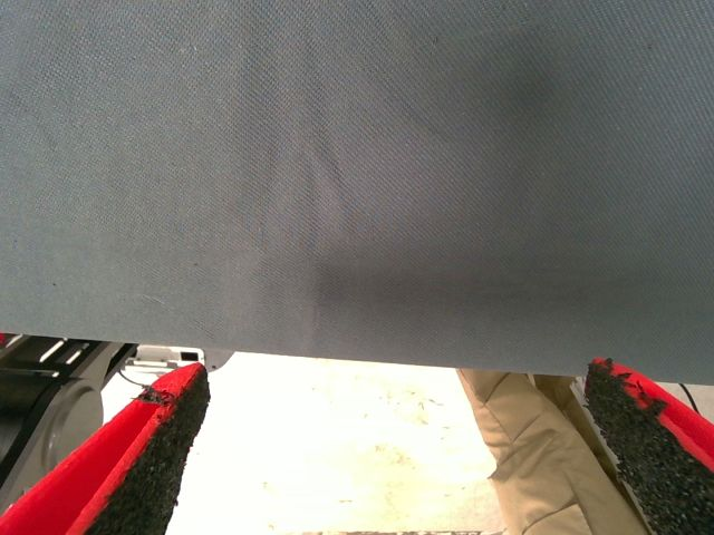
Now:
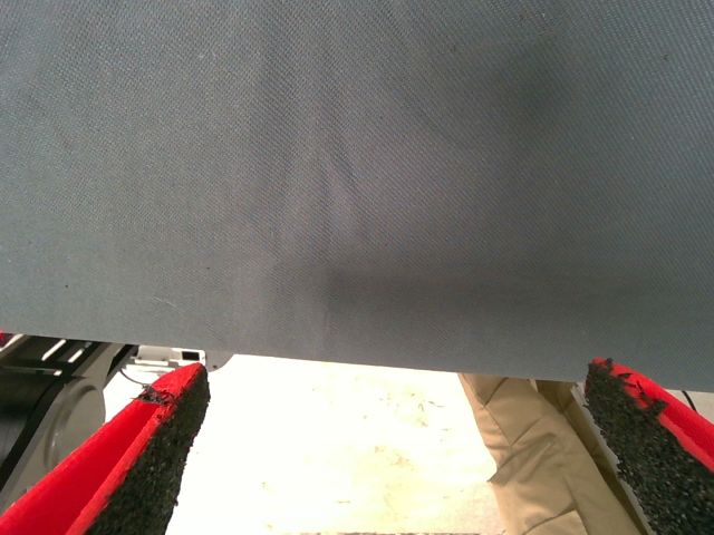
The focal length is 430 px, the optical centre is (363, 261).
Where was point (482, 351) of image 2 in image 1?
[473, 345]
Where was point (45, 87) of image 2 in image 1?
[25, 83]
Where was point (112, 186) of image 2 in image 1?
[97, 183]
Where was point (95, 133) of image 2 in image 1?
[78, 129]
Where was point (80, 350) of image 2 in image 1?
[78, 351]
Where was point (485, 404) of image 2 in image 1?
[485, 401]
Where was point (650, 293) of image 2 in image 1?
[641, 285]
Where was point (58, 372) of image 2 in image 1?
[56, 374]
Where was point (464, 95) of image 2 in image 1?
[448, 86]
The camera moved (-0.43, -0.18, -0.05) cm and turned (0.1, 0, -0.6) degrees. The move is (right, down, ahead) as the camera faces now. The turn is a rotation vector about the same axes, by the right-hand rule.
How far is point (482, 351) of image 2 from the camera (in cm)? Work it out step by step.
Same point in image 1: (473, 345)
Lens distortion: small
With the camera's turn undone = (473, 345) rotated by (-0.1, 0, 0.6) degrees = (472, 347)
Disparity in x = 472 - 482 = -10 px
Pixels from centre = 472 - 363 = 109 px
Depth = (focal length * move right - pixels from centre * move ahead) / disparity = (430 * (-0.43) - 109 * (-0.05)) / (-10) = (-184.9 - (-5.45)) / (-10) = -179.45 / (-10) = 17.9 cm
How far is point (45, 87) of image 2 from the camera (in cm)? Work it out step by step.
Same point in image 1: (25, 83)
Lens distortion: small
With the camera's turn undone = (25, 83) rotated by (-0.1, 0, 0.6) degrees = (27, 80)
Disparity in x = 27 - 45 = -18 px
Pixels from centre = 27 - 363 = -336 px
Depth = (focal length * move right - pixels from centre * move ahead) / disparity = (430 * (-0.43) - (-336) * (-0.05)) / (-18) = (-184.9 - 16.8) / (-18) = -201.7 / (-18) = 11.2 cm
